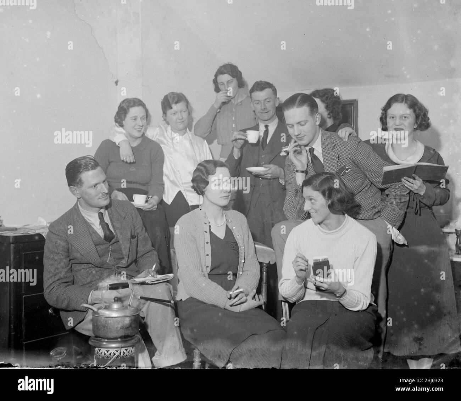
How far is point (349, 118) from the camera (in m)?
3.525
